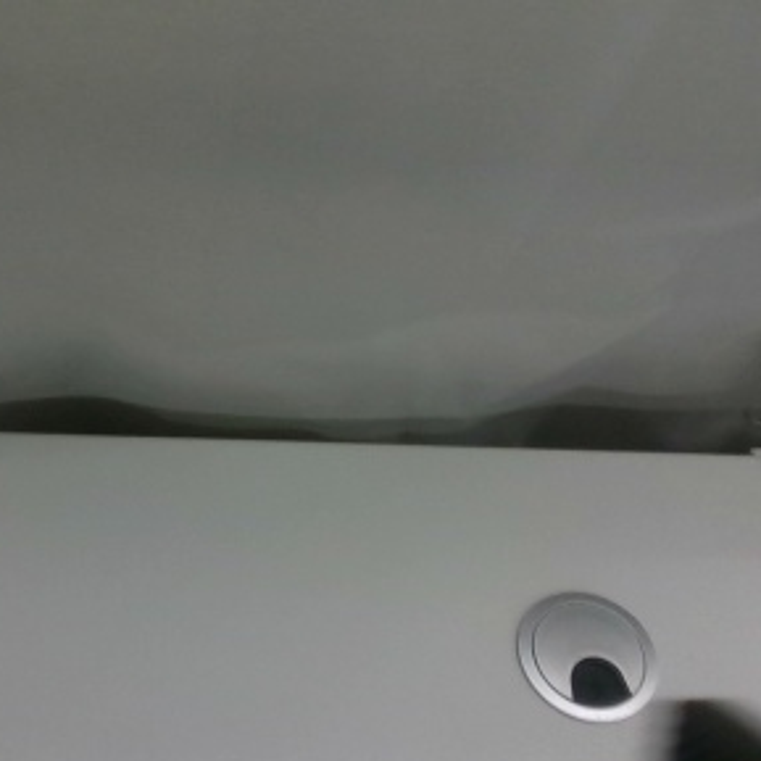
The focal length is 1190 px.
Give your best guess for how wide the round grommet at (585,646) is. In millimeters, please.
Roughly 55 millimeters.

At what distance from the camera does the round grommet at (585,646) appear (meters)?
Roughly 0.474 meters.

